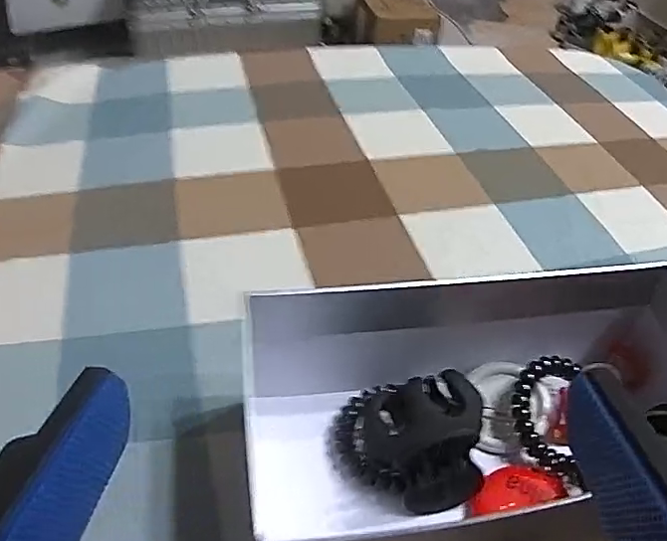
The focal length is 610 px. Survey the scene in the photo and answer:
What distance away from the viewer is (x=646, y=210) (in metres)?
0.381

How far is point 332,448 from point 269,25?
132.1 centimetres

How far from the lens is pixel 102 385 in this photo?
103 millimetres

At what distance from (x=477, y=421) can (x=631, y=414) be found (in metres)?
0.125

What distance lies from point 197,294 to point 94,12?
148.2 centimetres

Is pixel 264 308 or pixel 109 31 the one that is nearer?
pixel 264 308

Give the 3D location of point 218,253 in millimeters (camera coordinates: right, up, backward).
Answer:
(-62, 9, -327)

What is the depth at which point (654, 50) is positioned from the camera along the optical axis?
5.429 feet

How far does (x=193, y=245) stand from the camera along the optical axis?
0.331 meters

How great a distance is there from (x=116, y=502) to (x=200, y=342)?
3.49 inches

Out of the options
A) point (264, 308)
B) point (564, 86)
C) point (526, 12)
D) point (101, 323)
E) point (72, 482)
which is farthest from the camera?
point (526, 12)

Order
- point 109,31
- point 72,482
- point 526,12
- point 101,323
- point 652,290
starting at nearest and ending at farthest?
point 72,482 → point 652,290 → point 101,323 → point 109,31 → point 526,12

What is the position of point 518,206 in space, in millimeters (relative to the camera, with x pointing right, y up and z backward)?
(117, 40, -375)

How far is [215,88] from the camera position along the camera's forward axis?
474 millimetres

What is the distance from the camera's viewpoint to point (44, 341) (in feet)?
0.890

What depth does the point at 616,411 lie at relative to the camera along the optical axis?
94 millimetres

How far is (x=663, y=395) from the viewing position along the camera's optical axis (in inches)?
9.47

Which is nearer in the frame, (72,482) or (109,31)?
(72,482)

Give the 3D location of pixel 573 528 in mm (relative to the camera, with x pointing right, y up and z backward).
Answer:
(76, -84, -174)

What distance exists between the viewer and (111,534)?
0.673 feet

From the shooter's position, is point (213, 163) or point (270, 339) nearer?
point (270, 339)

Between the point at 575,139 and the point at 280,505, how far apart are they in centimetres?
36.2

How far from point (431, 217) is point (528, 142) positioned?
0.437 ft
